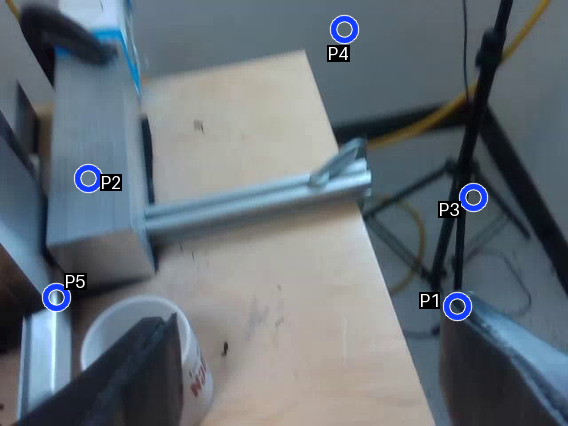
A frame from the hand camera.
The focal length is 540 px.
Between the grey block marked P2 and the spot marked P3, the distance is 130 centimeters.
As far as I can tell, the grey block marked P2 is 53 centimeters from the camera.
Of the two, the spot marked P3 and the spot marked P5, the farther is the spot marked P3.
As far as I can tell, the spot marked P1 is 11 centimeters from the camera.
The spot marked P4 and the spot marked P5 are 115 centimeters apart.
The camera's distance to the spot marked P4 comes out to 142 centimeters.
